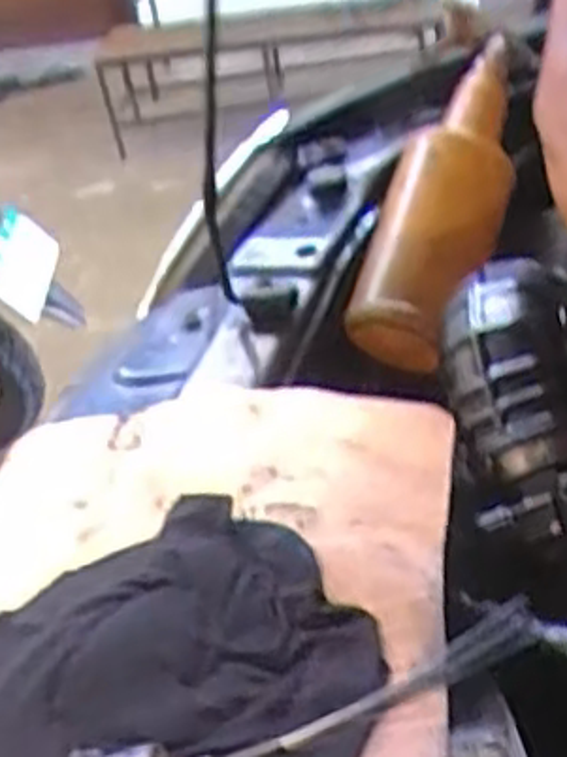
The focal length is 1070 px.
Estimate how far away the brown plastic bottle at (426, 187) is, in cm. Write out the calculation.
Edges: (502, 38), (389, 366)
Physical size: about 27.0 cm
Size in the image = sqrt((502 - 389)^2 + (366 - 38)^2) = 347 px
Depth = focal length * physical size / size in the image = 1070 * 27.0 / 347 = 83.3 cm
